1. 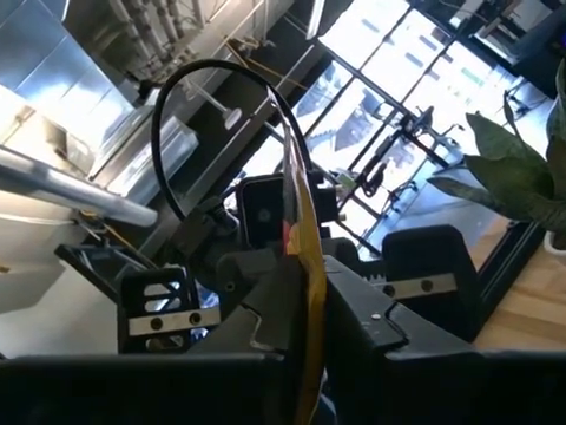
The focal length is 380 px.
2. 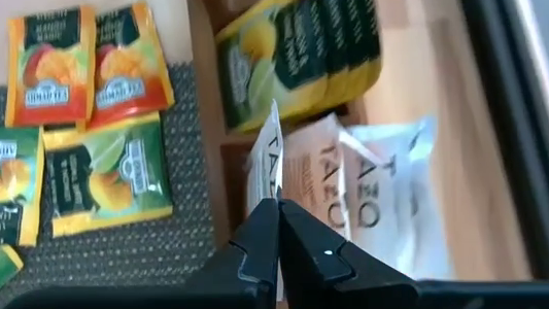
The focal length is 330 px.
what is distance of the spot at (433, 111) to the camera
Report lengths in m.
approx. 0.21 m
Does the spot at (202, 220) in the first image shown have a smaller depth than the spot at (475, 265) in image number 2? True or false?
false
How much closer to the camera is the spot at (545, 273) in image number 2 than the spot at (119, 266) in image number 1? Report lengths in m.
2.17 m
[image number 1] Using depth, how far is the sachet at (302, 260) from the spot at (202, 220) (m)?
approx. 0.21 m
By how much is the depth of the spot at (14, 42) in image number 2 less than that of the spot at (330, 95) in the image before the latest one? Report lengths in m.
4.05 m
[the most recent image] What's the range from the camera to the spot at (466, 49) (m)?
approx. 0.22 m
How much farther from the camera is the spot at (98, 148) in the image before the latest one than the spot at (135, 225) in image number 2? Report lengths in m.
3.00 m
